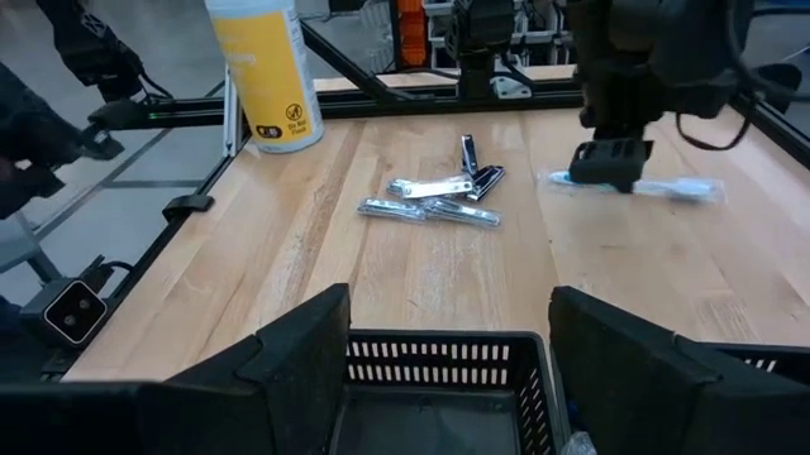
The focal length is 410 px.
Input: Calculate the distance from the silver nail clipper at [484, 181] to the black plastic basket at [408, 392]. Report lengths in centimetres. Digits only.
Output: 26.2
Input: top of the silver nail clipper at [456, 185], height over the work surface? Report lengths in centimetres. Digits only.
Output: 1.7
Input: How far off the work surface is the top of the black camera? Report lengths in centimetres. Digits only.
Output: 5.3
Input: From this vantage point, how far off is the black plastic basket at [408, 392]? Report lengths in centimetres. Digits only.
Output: 29.4
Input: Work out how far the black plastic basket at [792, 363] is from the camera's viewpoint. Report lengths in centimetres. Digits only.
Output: 23.9
